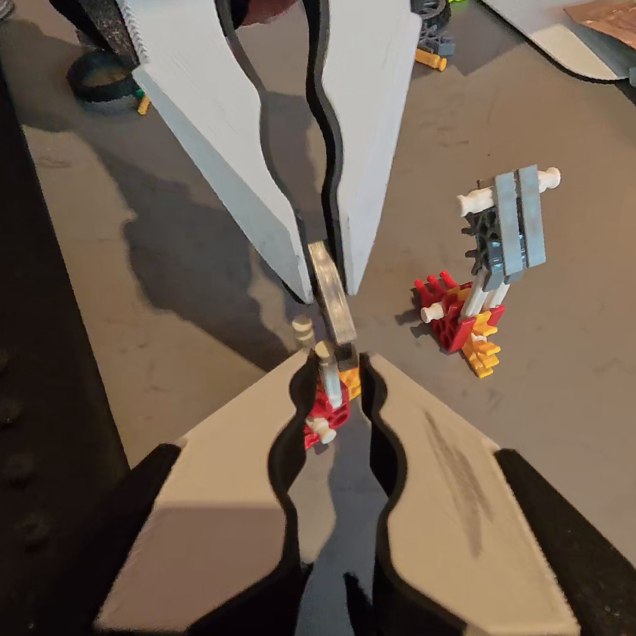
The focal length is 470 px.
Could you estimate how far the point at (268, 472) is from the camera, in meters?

~0.086 meters

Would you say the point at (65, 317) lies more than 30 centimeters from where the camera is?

no

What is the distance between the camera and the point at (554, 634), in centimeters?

~5.4 centimeters

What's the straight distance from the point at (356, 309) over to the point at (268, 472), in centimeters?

~13.0 centimeters

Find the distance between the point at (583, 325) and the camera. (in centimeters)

~20.0 centimeters

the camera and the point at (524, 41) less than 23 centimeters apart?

no

